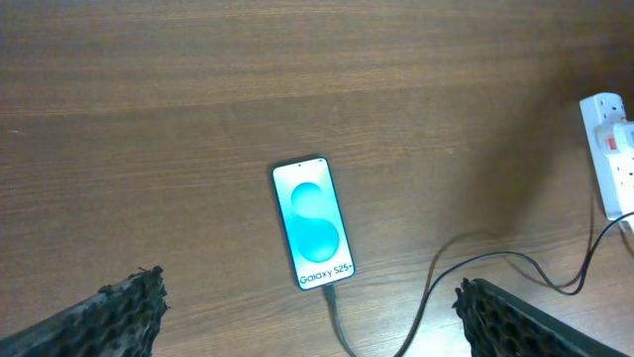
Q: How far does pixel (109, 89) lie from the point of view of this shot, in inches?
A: 15.2 in
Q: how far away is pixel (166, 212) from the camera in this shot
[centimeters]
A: 38.2 cm
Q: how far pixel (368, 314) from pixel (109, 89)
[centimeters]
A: 42.7 cm
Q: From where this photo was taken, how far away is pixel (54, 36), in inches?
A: 15.1 in
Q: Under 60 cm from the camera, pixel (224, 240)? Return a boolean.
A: True
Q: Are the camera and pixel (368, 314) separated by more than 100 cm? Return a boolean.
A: False
